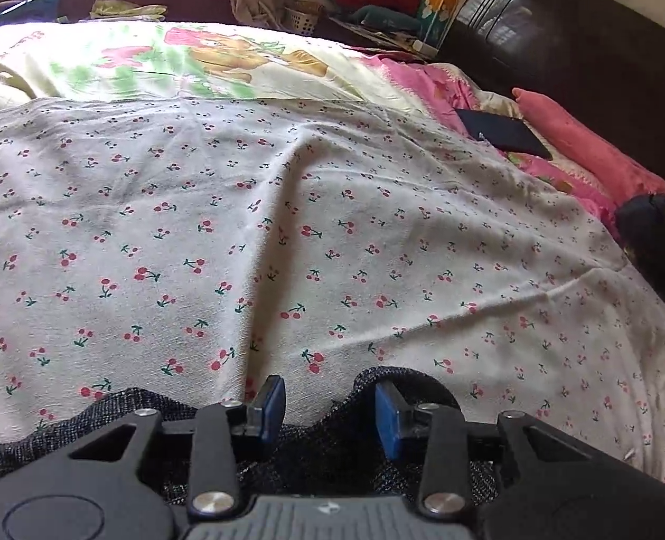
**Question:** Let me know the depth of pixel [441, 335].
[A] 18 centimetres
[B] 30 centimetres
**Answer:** [B] 30 centimetres

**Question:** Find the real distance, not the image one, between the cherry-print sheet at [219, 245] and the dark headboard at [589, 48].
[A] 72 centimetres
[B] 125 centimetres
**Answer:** [B] 125 centimetres

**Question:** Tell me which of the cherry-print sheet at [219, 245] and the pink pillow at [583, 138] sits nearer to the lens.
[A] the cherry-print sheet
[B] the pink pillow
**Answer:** [A] the cherry-print sheet

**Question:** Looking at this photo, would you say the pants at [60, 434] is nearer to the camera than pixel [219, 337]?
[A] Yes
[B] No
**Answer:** [A] Yes

